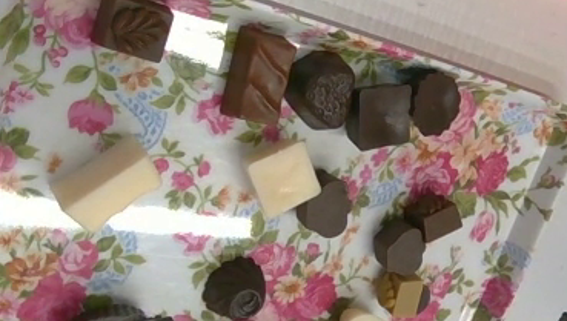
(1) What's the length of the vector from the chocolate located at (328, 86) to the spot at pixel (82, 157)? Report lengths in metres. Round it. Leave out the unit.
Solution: 0.10
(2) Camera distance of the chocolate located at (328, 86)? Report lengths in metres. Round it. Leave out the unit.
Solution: 0.28
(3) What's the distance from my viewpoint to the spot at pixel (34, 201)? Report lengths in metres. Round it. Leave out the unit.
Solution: 0.26
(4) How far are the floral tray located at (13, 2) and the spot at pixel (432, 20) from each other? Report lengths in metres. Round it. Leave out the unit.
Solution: 0.18
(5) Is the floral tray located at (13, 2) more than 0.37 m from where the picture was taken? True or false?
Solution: false
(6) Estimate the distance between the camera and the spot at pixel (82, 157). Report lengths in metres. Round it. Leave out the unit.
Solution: 0.26
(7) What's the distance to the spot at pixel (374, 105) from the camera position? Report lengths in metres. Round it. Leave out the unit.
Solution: 0.29
